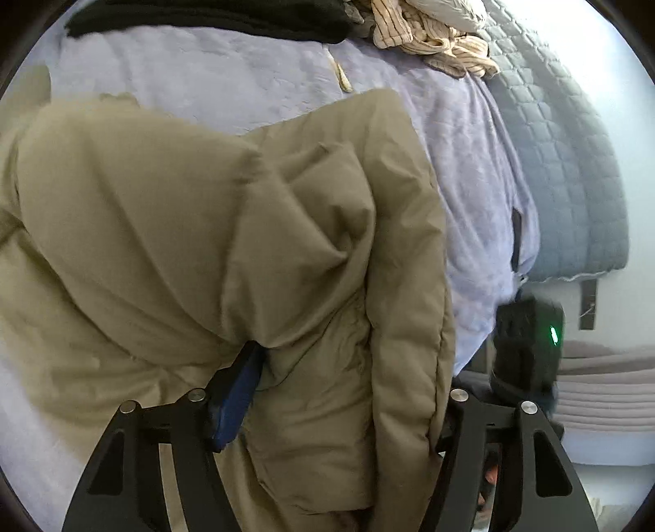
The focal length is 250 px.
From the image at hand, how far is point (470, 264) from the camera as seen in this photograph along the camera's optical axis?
42.0 centimetres

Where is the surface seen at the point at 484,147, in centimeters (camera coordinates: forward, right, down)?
(44.5, 36.5, -30.2)

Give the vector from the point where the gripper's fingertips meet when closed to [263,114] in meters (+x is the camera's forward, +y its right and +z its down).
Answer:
(0.108, -0.073, -0.221)

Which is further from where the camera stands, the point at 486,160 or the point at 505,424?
the point at 486,160

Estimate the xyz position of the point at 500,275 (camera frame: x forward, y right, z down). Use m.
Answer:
(0.447, 0.371, -0.005)

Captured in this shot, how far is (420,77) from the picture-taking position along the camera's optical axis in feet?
1.343

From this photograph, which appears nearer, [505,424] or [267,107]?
[505,424]

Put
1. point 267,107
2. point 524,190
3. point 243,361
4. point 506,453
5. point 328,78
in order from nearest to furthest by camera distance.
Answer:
point 506,453 → point 243,361 → point 267,107 → point 328,78 → point 524,190

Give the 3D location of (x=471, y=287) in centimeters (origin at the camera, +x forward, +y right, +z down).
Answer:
(41.7, 27.1, 1.9)

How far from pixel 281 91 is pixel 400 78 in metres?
0.311

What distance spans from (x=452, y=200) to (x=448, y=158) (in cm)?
9.0

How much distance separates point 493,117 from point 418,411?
773 millimetres

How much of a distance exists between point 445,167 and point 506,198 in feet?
0.671

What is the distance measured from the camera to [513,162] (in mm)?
508

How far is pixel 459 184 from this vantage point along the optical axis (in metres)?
0.422

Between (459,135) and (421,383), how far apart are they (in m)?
0.555

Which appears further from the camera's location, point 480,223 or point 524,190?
point 524,190

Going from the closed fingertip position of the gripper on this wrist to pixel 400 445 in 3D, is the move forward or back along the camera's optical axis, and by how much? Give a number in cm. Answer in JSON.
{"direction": "back", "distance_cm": 6.2}

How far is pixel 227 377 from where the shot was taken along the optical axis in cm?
8.4

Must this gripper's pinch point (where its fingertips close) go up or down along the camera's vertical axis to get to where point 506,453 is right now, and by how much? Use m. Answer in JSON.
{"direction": "down", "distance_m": 0.028}

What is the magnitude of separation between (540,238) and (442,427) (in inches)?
32.26

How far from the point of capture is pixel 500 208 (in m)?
0.445

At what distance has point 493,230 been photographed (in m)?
0.438

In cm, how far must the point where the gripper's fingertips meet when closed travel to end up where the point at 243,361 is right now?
4.9

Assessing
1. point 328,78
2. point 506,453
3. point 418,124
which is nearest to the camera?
point 506,453

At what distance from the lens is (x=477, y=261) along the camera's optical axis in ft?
1.396

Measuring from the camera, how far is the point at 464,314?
40.9 centimetres
